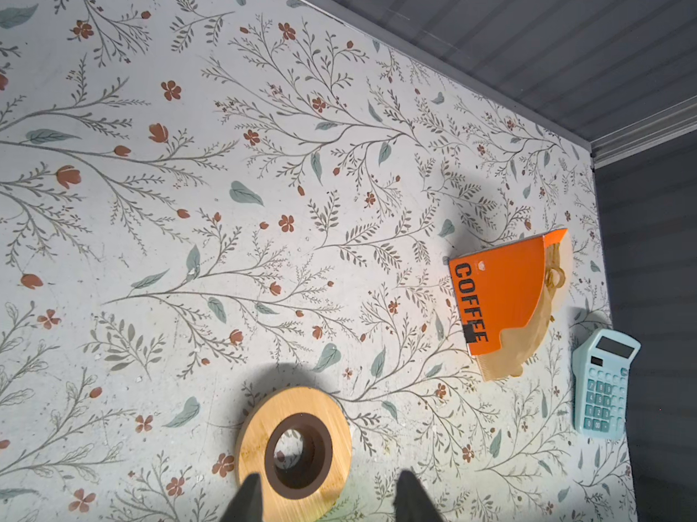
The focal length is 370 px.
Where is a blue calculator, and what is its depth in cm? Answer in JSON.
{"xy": [602, 358], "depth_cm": 54.9}
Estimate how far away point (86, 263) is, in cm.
26.8
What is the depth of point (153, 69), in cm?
31.2
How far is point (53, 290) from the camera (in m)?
0.256
